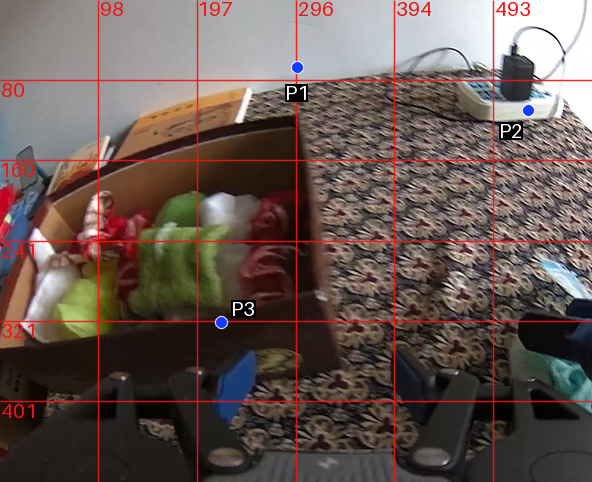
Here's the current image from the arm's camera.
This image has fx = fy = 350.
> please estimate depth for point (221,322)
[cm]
18.9 centimeters
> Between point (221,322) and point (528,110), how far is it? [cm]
51.0 centimeters
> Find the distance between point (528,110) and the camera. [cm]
41.3 centimeters
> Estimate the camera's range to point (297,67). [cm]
60.7 centimeters
